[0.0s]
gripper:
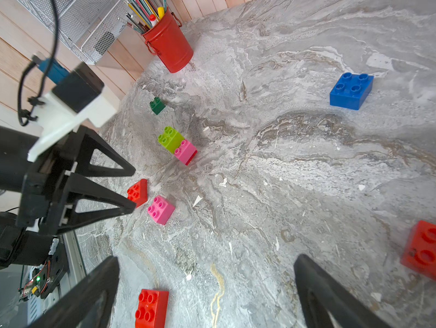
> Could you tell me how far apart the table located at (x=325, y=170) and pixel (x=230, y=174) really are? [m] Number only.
0.122
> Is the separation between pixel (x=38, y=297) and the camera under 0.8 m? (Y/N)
Y
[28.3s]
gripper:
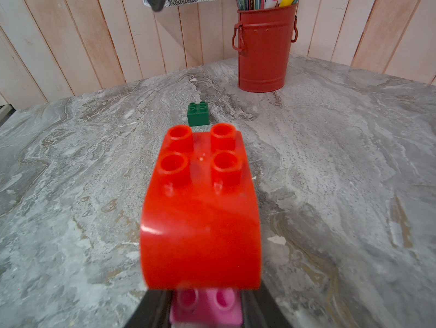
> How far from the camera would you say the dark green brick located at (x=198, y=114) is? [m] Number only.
0.266
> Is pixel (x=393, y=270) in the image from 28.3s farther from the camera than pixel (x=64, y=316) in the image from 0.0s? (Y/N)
Y
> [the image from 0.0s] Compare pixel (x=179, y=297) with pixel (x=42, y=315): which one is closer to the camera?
pixel (x=42, y=315)
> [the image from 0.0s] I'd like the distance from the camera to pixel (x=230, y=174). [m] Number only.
0.279
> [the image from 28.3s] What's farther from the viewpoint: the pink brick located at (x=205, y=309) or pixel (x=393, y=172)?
pixel (x=393, y=172)
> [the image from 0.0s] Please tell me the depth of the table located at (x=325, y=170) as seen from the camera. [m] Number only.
0.217
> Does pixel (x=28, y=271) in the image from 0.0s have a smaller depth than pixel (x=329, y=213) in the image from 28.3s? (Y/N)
N
